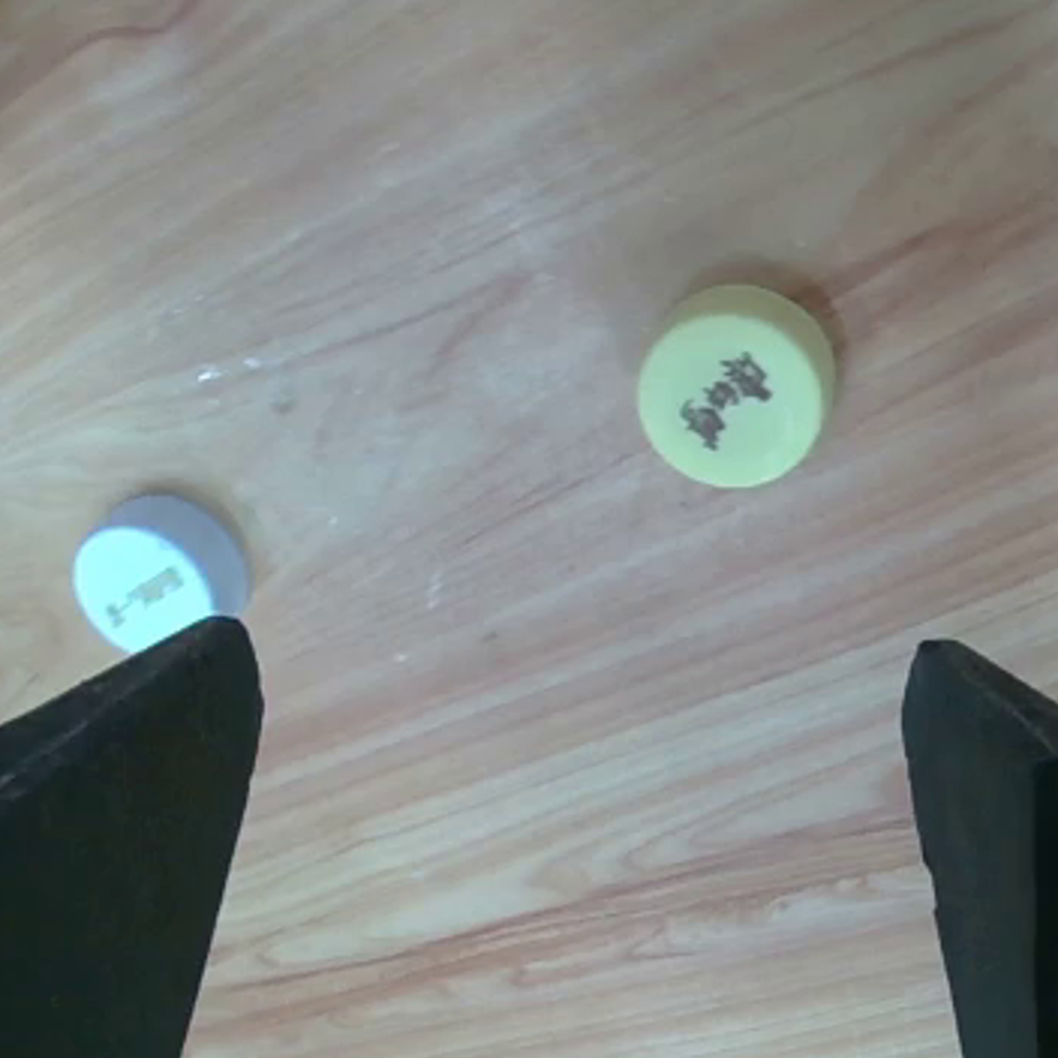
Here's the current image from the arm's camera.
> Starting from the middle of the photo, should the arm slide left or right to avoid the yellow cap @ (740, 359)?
left
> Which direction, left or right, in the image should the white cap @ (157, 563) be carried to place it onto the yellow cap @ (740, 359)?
right
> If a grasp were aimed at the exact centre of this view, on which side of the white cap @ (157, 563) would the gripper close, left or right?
right
